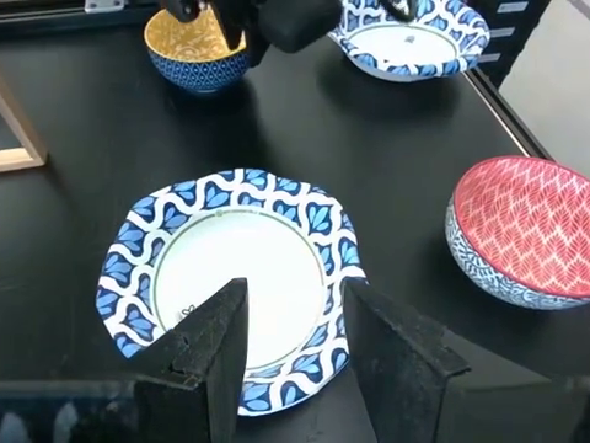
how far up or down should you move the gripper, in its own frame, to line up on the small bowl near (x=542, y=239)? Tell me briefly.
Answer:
The gripper should go 6.5 centimeters down.
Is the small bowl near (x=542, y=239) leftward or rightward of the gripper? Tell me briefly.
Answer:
That's right.
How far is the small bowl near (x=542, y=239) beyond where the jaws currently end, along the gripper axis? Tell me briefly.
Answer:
Roughly 20.2 centimeters ahead of the tips.
